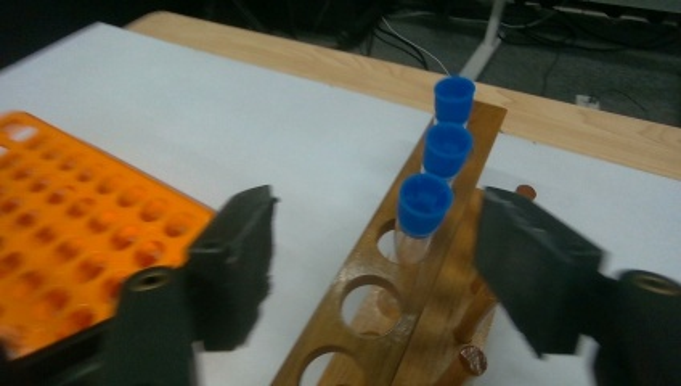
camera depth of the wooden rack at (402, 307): 0.125 m
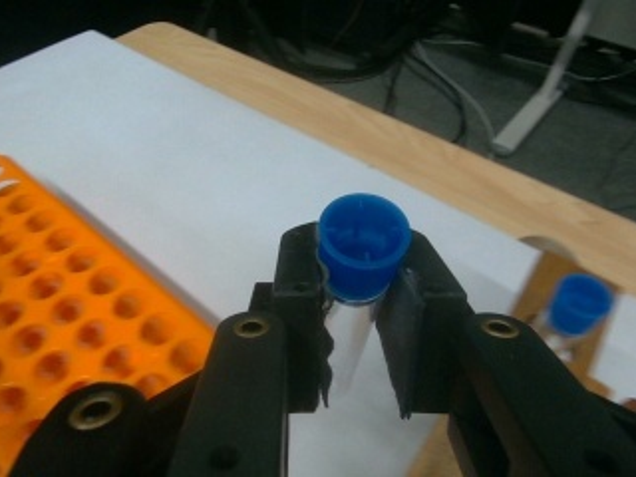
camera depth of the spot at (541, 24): 1.807 m
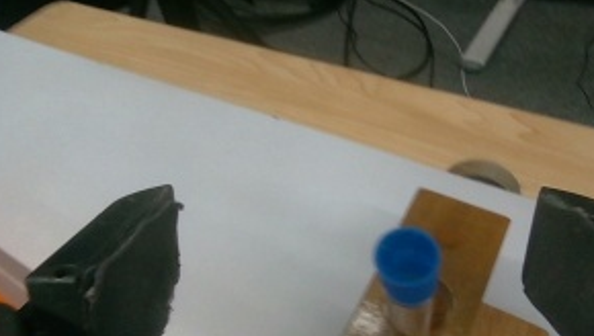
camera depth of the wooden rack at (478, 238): 0.153 m
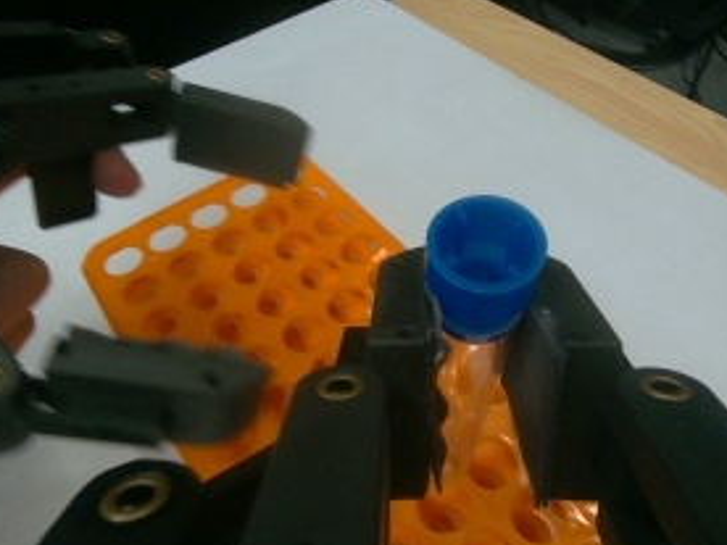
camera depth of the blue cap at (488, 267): 0.075 m
